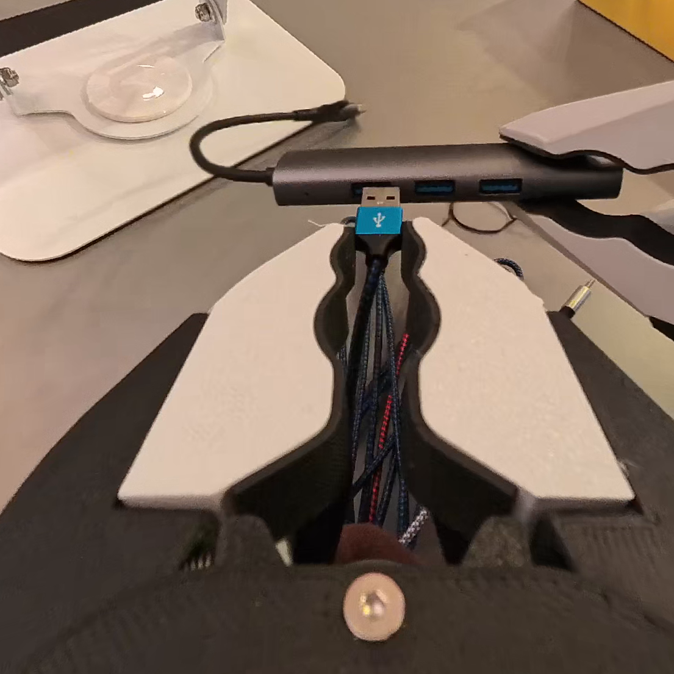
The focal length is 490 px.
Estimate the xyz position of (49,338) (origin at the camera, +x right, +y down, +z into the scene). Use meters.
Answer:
(-0.134, -0.002, 0.246)

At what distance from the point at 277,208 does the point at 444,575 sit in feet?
0.811

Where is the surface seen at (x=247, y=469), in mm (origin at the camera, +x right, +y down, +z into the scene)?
(-12, 17, 70)

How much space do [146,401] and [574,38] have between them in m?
0.420

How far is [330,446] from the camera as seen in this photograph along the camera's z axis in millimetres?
73

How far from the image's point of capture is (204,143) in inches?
11.45

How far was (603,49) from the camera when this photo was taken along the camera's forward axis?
0.339m

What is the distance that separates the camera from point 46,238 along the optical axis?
26.3 centimetres

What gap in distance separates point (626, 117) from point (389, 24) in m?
0.299

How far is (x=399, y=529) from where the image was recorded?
205 millimetres

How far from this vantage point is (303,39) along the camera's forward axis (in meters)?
0.337

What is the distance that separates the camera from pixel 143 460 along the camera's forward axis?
2.87 inches

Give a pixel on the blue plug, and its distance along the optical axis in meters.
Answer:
(379, 221), 0.136 meters

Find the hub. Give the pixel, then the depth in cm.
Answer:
(444, 171), 14.7 cm

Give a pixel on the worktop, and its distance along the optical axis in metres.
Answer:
(108,314), 0.251 metres

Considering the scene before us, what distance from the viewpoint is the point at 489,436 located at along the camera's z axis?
0.234ft
